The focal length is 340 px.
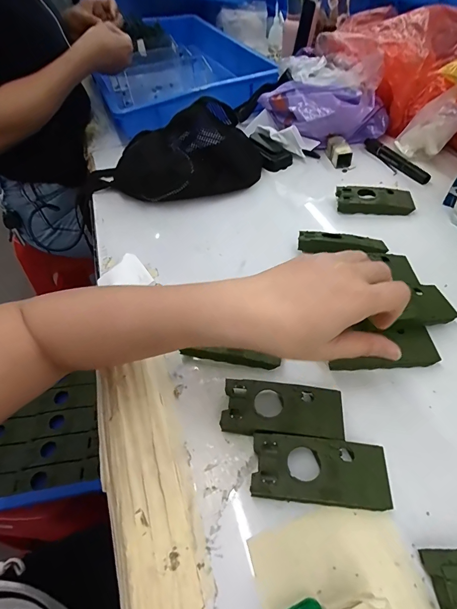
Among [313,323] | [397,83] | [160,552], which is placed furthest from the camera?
[397,83]

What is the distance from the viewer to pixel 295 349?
23.1 cm

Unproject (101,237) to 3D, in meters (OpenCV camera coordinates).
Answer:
(-0.189, -0.099, 0.506)

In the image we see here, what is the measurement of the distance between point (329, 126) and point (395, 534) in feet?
1.871

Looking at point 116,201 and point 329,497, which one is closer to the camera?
point 329,497

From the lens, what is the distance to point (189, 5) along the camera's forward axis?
1.073 meters

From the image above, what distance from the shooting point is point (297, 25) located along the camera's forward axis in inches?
30.38

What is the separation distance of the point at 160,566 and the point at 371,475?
0.172 meters

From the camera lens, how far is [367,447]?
279 millimetres

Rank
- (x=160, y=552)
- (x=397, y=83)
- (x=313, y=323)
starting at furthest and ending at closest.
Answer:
(x=397, y=83) → (x=160, y=552) → (x=313, y=323)

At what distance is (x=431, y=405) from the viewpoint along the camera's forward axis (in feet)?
1.011

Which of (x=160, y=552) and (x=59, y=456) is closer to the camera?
(x=160, y=552)

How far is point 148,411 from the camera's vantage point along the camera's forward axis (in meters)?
0.318

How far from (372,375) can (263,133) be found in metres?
0.491

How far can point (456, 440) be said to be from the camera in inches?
11.28

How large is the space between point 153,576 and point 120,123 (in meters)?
0.701

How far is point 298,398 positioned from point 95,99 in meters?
0.879

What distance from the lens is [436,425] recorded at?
11.67 inches

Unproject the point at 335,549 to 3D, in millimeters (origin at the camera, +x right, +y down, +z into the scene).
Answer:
(78, 178, 247)

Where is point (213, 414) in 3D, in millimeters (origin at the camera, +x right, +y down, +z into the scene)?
(-14, 104, 322)

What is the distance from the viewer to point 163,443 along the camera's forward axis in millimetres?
301

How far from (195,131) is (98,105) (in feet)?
1.518

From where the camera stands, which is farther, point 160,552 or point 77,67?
point 77,67
